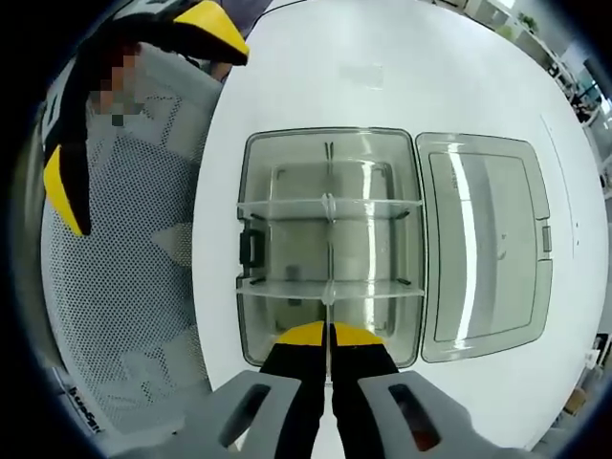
Input: how far is the white table at 382,67 from the black latch at 253,251 in real life
[centimeters] No need to be exact. Number only.
Output: 26
Input: Estimate how far from the lens point 365,78 is. [centimeters] No need to be exact. Number only.
Output: 18
Input: Give the depth of the white table at 382,67 relative to the camera. [centimeters] No need to be exact. Number only.
Output: 18
Input: how far away is point 365,78 from point 306,321
[centimeters] No need to be exact. Number only.
Output: 26
Input: Check if point 306,321 is closer to camera than the black latch at 253,251.
Output: no
Input: Need the camera-distance difference: point 240,150 minus point 476,161. [centimeters] No need to be exact. Number only.
Output: 7
Input: How far off is point 189,97 from whoever took this picture? [centimeters] No need to be exact. Number only.
Output: 17
Input: What's the as-the-crow-flies distance from point 225,192 to point 476,161? [centimeters] No need to be exact. Number only.
Output: 22
